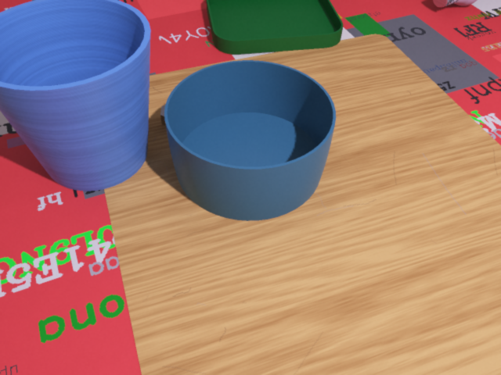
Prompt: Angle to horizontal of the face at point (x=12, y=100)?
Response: Around 80 degrees.

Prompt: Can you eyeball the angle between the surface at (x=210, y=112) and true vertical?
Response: Around 4 degrees.

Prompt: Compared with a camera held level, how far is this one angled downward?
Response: Around 48 degrees.

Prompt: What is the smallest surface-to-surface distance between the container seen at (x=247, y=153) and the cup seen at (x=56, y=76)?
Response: Around 0.4 inches.

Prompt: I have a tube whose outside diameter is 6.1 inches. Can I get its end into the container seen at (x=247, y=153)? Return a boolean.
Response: False

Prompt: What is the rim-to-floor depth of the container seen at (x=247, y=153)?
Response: Around 1.5 inches.

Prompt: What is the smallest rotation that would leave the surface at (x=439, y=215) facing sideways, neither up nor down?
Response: Around 90 degrees.

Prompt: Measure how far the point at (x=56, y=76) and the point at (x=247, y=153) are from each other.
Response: Around 4.9 inches.

